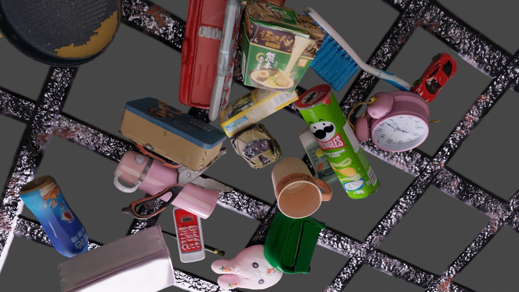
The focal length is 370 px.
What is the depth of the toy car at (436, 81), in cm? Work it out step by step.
Edge pixels: (450, 55), (420, 95)
Physical size across the view ≈ 9.5 cm
Size in pixels = √((450 − 420)² + (95 − 55)²) = 50 px
Distance = focal length × physical size ÷ size in pixels = 370 × 9.5 ÷ 50 = 70.3 cm
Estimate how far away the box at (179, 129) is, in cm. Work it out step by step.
Edge pixels: (124, 109), (218, 154)
Physical size across the view ≈ 18.1 cm
Size in pixels = √((218 − 124)² + (154 − 109)²) = 104 px
Distance = focal length × physical size ÷ size in pixels = 370 × 18.1 ÷ 104 = 64.4 cm
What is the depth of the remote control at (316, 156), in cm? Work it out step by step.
Edge pixels: (301, 131), (330, 183)
Physical size across the view ≈ 12.1 cm
Size in pixels = √((330 − 301)² + (183 − 131)²) = 60 px
Distance = focal length × physical size ÷ size in pixels = 370 × 12.1 ÷ 60 = 74.6 cm
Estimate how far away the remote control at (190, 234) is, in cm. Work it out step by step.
Edge pixels: (178, 207), (187, 263)
Physical size across the view ≈ 12.0 cm
Size in pixels = √((187 − 178)² + (263 − 207)²) = 57 px
Distance = focal length × physical size ÷ size in pixels = 370 × 12.0 ÷ 57 = 77.9 cm
